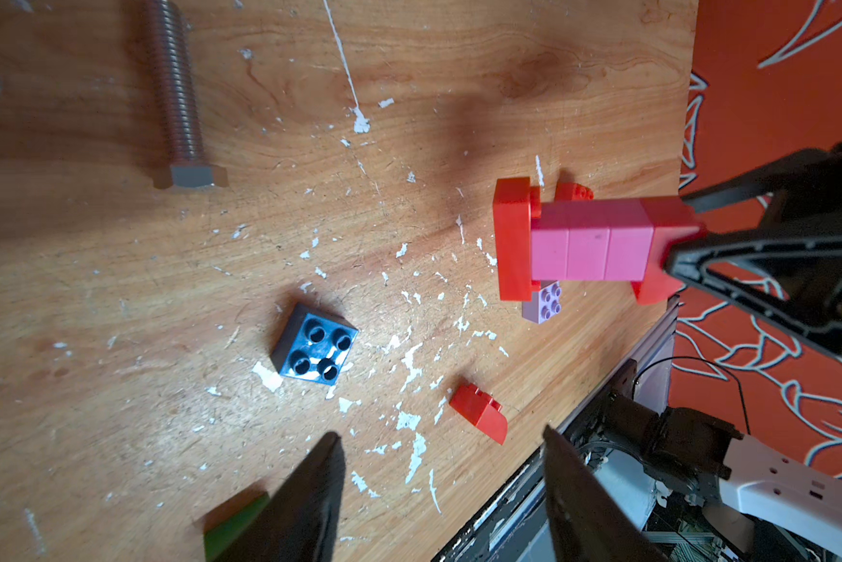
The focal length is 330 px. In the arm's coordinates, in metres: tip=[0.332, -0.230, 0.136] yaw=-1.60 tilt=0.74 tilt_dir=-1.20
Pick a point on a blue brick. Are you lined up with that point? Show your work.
Blue brick: pixel (318, 337)
Going straight down, the gripper lands at: (319, 339)
Gap right in the picture ≈ 0.000 m
Gap up in the picture ≈ 0.001 m
Picture right, in the arm's axes = (cos(yaw), sin(yaw)) = (cos(-1.60), sin(-1.60)) = (-0.029, -1.000)
Picture up, in the arm's axes = (-sin(yaw), cos(yaw)) = (1.000, -0.029)
Move = gap right · picture right + gap up · picture up = 0.000 · (-0.029, -1.000) + 0.001 · (1.000, -0.029) = (0.001, 0.000) m
Target = tip + move = (0.332, -0.230) + (0.001, 0.000) = (0.333, -0.230) m
Length of the move = √(0.001² + 0.000²) = 0.001 m
Lined up (within 0.02 m)? 0.001 < 0.02, so yes
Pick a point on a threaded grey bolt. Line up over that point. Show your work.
Threaded grey bolt: pixel (192, 170)
Going straight down, the gripper lands at: (319, 339)
Gap right in the picture ≈ -0.042 m
Gap up in the picture ≈ 0.077 m
Picture right, in the arm's axes = (cos(yaw), sin(yaw)) = (cos(-1.60), sin(-1.60)) = (-0.029, -1.000)
Picture up, in the arm's axes = (-sin(yaw), cos(yaw)) = (1.000, -0.029)
Move = gap right · picture right + gap up · picture up = -0.042 · (-0.029, -1.000) + 0.077 · (1.000, -0.029) = (0.078, 0.040) m
Target = tip + move = (0.332, -0.230) + (0.078, 0.040) = (0.410, -0.190) m
Length of the move = √(0.078² + 0.040²) = 0.088 m
Lined up already (within 0.02 m)? 0.088 ≥ 0.02, so no
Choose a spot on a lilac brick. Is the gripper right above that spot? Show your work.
Lilac brick: pixel (543, 307)
Going straight down, the gripper lands at: (319, 339)
Gap right in the picture ≈ 0.207 m
Gap up in the picture ≈ -0.029 m (measured in the arm's xy plane; from this camera angle, the point appears above the landing spot)
Picture right, in the arm's axes = (cos(yaw), sin(yaw)) = (cos(-1.60), sin(-1.60)) = (-0.029, -1.000)
Picture up, in the arm's axes = (-sin(yaw), cos(yaw)) = (1.000, -0.029)
Move = gap right · picture right + gap up · picture up = 0.207 · (-0.029, -1.000) + (-0.029) · (1.000, -0.029) = (-0.035, -0.206) m
Target = tip + move = (0.332, -0.230) + (-0.035, -0.206) = (0.297, -0.436) m
Length of the move = √((-0.035)² + (-0.206)²) = 0.209 m
Lined up (within 0.02 m)? 0.209 ≥ 0.02, so no
